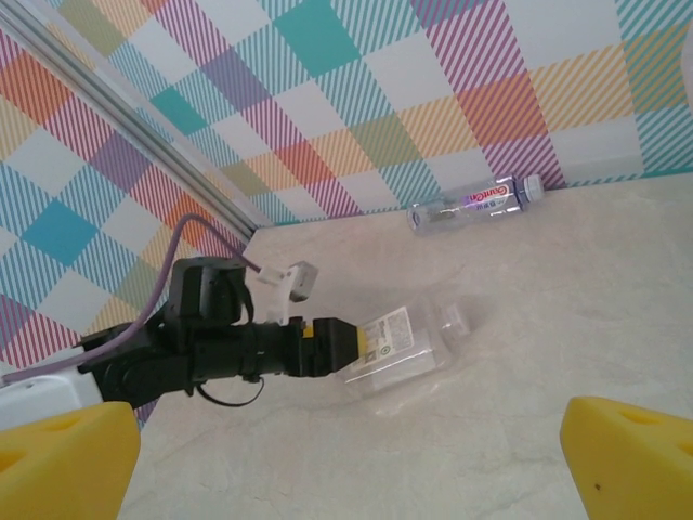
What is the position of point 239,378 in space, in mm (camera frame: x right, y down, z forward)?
(-165, 191, 692)

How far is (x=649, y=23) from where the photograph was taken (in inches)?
15.16

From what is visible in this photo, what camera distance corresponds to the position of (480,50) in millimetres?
464

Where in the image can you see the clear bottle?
[406, 341]

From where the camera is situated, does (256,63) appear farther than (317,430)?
Yes

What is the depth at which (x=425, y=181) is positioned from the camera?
66.6cm

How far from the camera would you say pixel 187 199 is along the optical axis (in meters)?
0.914

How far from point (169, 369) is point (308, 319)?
33.3 cm

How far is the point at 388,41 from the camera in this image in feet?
1.628

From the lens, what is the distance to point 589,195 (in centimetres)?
52.2

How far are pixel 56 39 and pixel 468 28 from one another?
0.681 metres

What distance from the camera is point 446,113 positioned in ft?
1.798

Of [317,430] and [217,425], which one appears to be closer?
[317,430]

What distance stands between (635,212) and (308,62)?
439mm

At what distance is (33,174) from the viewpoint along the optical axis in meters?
0.701

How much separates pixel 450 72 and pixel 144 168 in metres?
0.627

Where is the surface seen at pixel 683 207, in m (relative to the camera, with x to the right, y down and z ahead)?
(0.363, -0.057, 0.447)

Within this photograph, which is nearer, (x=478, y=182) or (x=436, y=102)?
(x=436, y=102)
